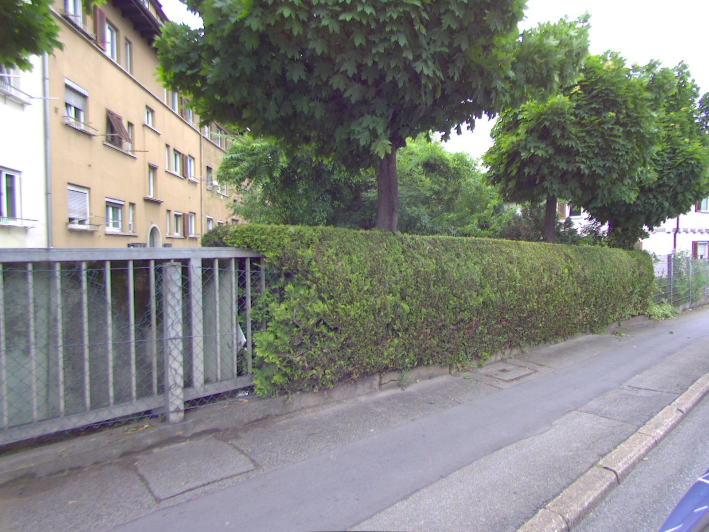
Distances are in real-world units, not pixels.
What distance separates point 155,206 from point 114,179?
3.48m

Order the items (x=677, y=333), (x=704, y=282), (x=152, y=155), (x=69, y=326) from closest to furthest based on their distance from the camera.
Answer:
(x=69, y=326) → (x=677, y=333) → (x=704, y=282) → (x=152, y=155)

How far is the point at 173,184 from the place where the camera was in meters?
21.2

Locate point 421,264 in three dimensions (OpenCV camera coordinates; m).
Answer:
(0.71, -0.02, 4.70)

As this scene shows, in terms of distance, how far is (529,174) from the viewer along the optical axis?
740 centimetres

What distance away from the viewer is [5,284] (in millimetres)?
2646

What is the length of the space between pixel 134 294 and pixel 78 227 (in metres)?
12.2

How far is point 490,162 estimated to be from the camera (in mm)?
7623

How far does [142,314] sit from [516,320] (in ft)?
15.8

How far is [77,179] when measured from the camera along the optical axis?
13.5 meters

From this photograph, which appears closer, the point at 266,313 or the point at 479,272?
the point at 266,313

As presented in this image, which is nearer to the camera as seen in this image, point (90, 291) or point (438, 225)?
point (90, 291)

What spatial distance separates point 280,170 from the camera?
1161 centimetres

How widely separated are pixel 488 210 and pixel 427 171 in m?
2.02

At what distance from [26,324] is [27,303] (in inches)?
5.1

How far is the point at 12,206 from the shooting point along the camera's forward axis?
1101cm

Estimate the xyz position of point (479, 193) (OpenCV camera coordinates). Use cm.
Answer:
(372, -207, 1299)

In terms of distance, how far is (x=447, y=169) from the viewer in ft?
41.7

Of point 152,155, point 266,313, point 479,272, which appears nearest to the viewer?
point 266,313

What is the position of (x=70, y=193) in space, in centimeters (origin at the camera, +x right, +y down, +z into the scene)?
(-843, -207, 1314)

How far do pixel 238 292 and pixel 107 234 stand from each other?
45.3ft

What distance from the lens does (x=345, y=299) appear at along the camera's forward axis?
13.0ft

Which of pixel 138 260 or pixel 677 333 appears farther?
pixel 677 333
